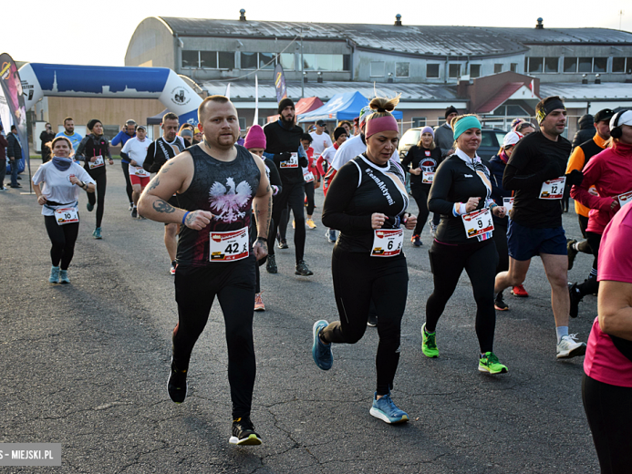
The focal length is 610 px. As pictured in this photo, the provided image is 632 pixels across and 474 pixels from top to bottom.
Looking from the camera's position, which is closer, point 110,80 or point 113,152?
point 110,80

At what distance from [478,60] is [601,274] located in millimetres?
53474

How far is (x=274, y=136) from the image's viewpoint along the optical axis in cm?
818

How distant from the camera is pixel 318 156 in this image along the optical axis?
1456 centimetres

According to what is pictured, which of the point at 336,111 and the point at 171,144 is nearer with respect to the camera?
the point at 171,144

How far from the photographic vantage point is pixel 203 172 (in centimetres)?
353

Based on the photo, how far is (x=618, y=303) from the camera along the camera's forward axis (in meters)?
2.07

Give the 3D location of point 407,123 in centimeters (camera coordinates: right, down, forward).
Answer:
(606, -755, 4063)

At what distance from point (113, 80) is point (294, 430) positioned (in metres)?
27.5

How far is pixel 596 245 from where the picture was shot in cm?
590

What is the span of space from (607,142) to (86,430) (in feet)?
16.6

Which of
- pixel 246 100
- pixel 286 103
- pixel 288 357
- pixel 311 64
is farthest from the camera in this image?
pixel 311 64

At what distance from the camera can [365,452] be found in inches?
133

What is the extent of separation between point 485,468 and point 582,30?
66.2 m

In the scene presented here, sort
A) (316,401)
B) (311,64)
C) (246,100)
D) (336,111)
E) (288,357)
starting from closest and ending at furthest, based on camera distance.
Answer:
(316,401), (288,357), (336,111), (246,100), (311,64)

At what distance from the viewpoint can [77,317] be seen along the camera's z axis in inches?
237

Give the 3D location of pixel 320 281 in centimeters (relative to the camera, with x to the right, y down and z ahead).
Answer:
(6, 56, 770)

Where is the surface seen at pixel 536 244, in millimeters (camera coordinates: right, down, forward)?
(1858, 65, 5167)

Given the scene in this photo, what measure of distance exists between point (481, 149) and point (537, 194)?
1354 cm

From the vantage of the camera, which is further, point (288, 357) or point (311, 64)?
point (311, 64)

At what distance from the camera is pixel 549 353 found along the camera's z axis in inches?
199

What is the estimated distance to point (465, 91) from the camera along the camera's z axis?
151 feet

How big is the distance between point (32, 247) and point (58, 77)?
19.9 metres
